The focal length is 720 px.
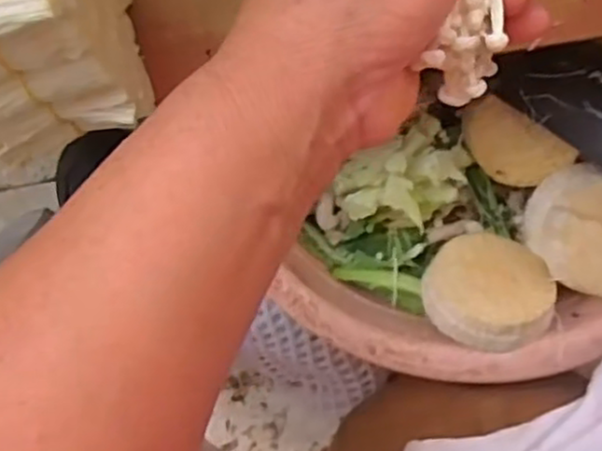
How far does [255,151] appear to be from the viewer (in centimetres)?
20.1

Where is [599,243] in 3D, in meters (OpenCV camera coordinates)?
(0.190, 0.011, 0.484)

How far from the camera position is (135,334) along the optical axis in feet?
0.62

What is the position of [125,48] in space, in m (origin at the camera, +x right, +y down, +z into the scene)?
(-0.094, -0.095, 0.374)

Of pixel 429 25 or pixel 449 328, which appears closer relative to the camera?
pixel 429 25

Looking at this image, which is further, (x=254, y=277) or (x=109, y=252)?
(x=254, y=277)

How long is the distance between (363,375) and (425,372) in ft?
0.38

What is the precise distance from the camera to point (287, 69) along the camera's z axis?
7.88 inches

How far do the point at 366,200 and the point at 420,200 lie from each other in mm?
41

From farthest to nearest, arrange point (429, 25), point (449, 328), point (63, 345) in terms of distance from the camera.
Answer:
point (449, 328)
point (429, 25)
point (63, 345)

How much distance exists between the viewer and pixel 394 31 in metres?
0.20

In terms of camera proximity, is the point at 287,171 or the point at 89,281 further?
the point at 287,171

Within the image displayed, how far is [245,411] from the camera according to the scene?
0.69 m

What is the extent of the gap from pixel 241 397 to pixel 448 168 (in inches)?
12.43

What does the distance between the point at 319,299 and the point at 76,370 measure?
0.35 meters

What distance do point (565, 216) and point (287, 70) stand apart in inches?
13.27

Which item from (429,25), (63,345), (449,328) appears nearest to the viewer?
(63,345)

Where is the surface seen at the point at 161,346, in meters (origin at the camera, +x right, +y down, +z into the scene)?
(-0.038, 0.033, 0.194)

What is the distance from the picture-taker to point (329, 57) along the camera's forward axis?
0.660 ft

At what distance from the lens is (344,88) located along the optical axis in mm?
210

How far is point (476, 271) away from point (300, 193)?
32.4 cm

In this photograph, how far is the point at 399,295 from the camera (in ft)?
1.78

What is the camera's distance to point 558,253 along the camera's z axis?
492 millimetres
